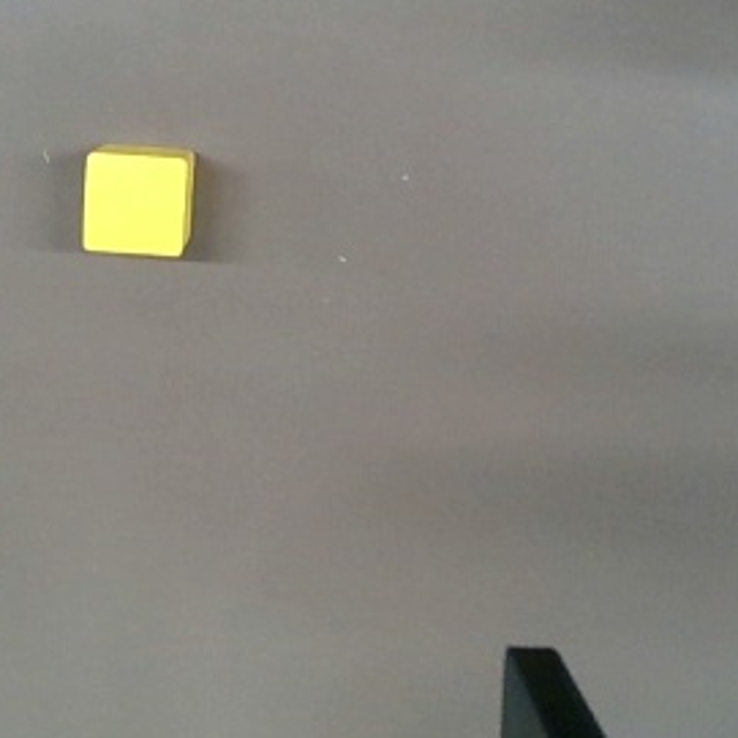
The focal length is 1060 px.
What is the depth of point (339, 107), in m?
0.557
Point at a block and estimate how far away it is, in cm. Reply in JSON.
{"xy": [137, 183], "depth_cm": 51.6}
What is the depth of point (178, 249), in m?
0.523
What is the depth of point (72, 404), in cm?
59.7
